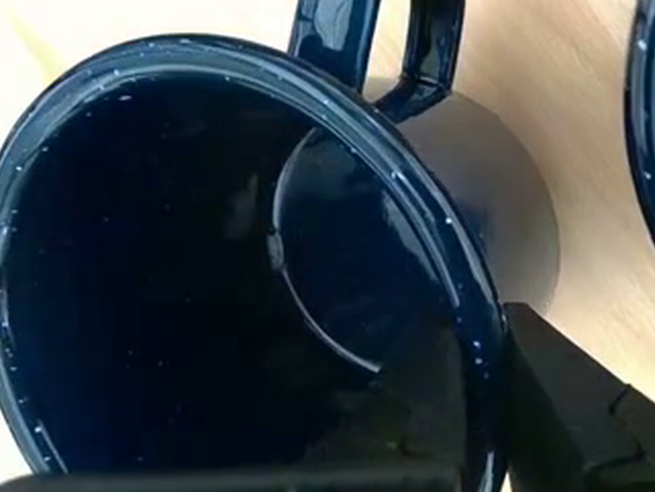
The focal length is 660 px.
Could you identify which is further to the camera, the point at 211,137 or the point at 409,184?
the point at 211,137

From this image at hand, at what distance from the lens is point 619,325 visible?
181 millimetres

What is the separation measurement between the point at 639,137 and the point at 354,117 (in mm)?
41

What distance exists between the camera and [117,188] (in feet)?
0.44

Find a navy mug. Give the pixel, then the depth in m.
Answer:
(223, 286), 0.159 m

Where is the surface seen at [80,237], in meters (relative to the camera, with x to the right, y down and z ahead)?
(-0.046, -0.002, 0.135)

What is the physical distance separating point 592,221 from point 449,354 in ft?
0.37

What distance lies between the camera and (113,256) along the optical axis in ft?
0.47

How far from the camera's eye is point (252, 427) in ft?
0.49

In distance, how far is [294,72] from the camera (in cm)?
9.1

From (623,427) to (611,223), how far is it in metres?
0.13

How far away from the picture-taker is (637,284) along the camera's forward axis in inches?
6.95

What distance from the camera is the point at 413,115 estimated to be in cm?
13.6

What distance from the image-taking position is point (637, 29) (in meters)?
0.09

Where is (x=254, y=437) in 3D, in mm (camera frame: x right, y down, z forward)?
(-15, 41, 147)

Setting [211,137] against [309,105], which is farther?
[211,137]

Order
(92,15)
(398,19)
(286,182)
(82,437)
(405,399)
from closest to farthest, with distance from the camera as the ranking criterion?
(405,399) → (82,437) → (286,182) → (398,19) → (92,15)

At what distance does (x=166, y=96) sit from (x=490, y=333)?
0.07m
